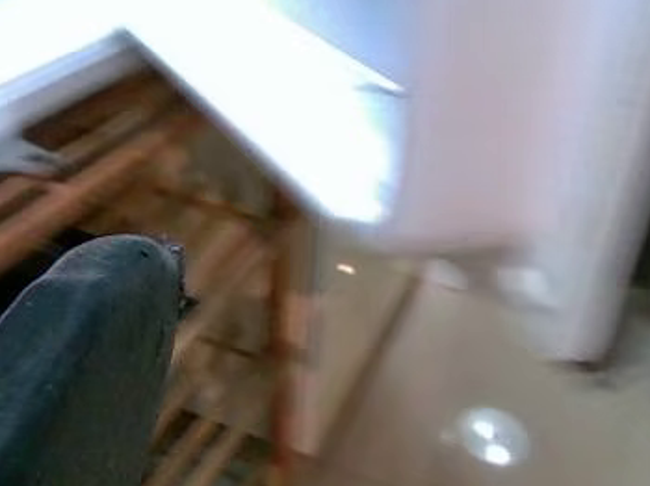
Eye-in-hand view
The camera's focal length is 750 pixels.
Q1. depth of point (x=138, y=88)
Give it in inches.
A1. 19.5

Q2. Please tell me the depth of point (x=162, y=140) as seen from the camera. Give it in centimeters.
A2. 45.9

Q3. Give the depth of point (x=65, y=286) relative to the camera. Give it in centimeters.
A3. 7.8

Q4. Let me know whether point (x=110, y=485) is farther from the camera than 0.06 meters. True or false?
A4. True

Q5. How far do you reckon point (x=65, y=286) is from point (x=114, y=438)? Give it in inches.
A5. 0.6

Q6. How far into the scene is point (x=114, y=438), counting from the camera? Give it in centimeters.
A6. 8.0

